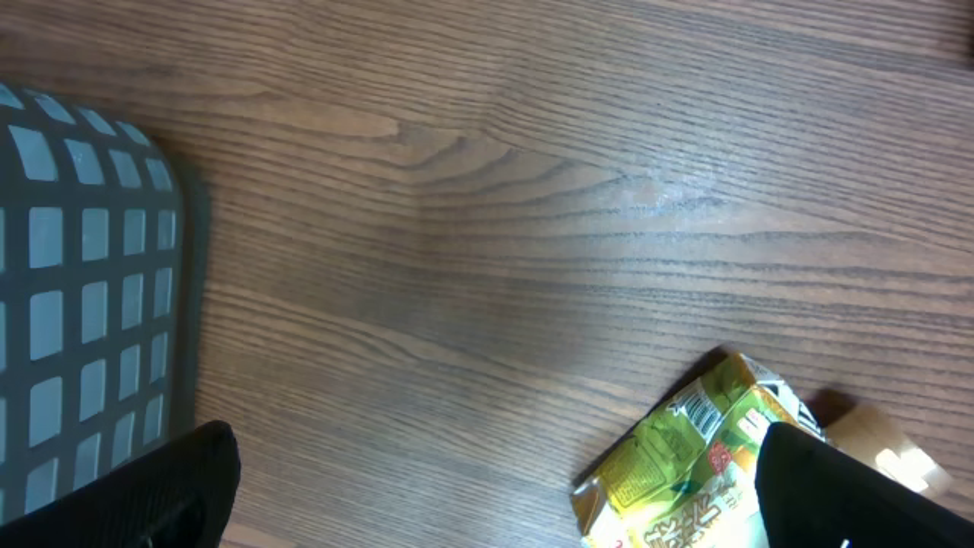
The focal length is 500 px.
What forward advance puts the fingertips level with the green packet seen at (667, 495)?
[A] 11.0 centimeters [B] 20.7 centimeters
A
Sideways move to line up with the green packet seen at (667, 495), please.
[A] 9.4 centimeters right [B] 9.4 centimeters left
A
How far vertically does the green packet seen at (667, 495) sit from the gripper's forward line, in the gripper's own frame?
[A] 14.4 centimeters up [B] 14.4 centimeters down
B
